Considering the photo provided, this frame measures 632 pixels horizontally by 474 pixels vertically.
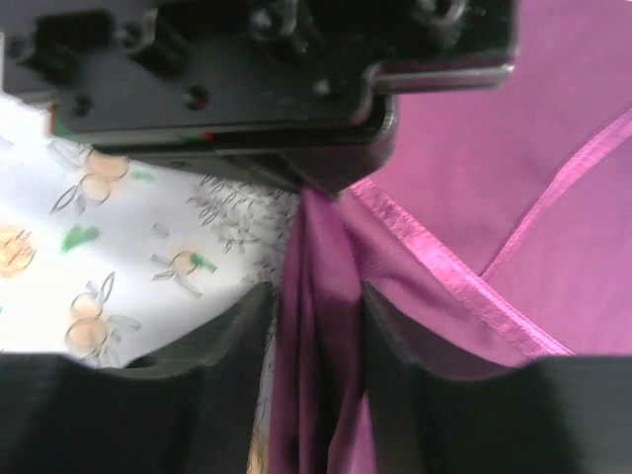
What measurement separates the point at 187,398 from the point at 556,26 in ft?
0.701

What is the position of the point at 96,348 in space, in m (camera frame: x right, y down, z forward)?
(-0.080, 0.039, 0.139)

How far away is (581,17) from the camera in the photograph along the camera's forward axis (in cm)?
17.9

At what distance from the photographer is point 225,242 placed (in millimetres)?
147

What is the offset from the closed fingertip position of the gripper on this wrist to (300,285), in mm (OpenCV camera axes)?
(-5, -2, 1)

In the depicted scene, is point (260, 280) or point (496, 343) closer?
point (260, 280)

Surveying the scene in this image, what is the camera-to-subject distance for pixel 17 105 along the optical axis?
0.122 m

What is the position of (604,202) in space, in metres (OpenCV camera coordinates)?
(0.149, -0.020, 0.198)

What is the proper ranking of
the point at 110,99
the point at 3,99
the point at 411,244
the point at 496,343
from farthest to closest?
the point at 496,343, the point at 411,244, the point at 3,99, the point at 110,99

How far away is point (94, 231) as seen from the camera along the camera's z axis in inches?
5.25

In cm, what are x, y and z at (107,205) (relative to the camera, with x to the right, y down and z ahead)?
(-7.2, -1.2, 13.3)

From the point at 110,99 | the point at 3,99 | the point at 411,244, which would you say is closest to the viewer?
the point at 110,99

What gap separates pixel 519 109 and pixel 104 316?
195 millimetres

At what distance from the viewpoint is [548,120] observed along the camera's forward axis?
0.182m

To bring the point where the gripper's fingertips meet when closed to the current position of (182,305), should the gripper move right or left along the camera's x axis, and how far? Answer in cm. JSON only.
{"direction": "left", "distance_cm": 4.9}

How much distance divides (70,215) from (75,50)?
0.085 meters

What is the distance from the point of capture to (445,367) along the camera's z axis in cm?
6.9

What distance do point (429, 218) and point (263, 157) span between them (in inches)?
4.14

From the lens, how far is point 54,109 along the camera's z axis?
69 millimetres

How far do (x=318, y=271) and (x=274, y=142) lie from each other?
0.087m

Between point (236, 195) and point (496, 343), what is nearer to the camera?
point (236, 195)

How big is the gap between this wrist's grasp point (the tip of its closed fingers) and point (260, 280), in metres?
0.021

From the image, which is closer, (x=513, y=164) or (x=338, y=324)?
(x=338, y=324)

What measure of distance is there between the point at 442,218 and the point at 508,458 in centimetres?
14.1

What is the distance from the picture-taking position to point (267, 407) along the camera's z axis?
0.525ft

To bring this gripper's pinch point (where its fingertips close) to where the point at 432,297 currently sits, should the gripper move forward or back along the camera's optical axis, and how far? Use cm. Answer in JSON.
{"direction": "forward", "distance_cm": 2.5}

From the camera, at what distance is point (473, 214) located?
0.175m
